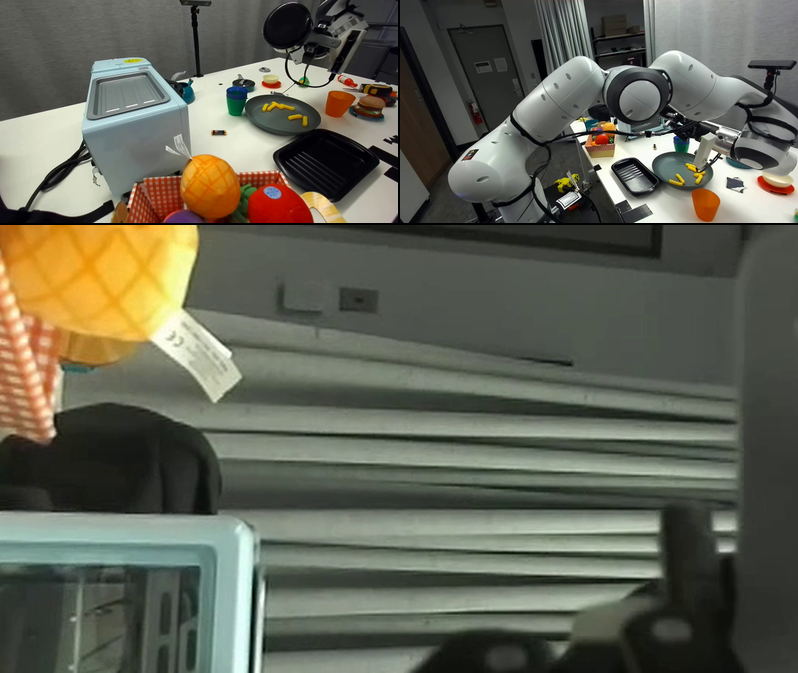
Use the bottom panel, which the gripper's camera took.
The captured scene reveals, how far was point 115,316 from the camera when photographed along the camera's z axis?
1.698 ft

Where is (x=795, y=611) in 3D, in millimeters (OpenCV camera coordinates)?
(54, 22, 148)

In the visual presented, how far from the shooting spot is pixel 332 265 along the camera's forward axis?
3.958 meters

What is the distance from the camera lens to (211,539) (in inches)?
21.68

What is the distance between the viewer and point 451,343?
4.037 metres

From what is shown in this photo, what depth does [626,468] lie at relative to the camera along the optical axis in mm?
3847

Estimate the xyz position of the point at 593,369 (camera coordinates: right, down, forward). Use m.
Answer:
(0.709, -0.292, 4.092)

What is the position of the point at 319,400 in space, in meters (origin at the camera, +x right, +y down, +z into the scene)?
(-0.245, -0.159, 3.764)

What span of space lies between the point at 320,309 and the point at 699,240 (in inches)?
55.32

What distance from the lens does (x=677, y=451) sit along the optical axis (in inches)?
153.29

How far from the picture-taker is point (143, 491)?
0.851 meters

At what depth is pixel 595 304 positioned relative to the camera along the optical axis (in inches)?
159.70

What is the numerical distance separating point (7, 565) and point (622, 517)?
3.358m

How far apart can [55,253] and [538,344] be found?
142.97 inches

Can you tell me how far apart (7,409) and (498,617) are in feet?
10.470

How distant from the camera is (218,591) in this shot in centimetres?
55.6

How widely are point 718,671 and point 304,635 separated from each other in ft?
11.541
